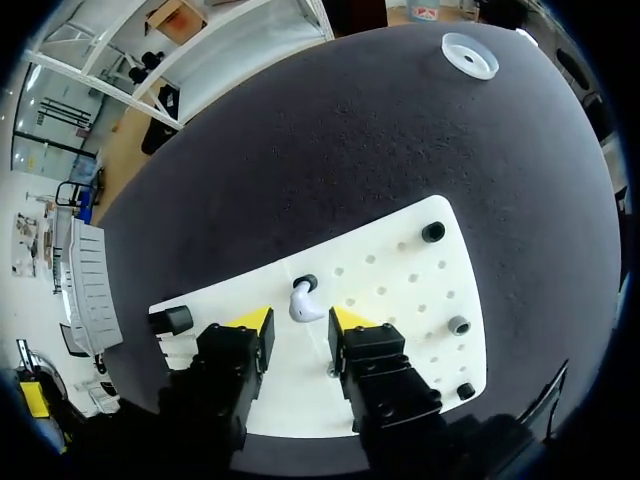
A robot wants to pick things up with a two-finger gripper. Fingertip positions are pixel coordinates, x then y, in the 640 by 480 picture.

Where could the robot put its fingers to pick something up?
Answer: [[296, 324], [331, 275]]

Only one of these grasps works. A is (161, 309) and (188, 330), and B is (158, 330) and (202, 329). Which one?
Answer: B

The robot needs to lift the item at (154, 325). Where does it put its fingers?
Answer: [[167, 297], [181, 341]]

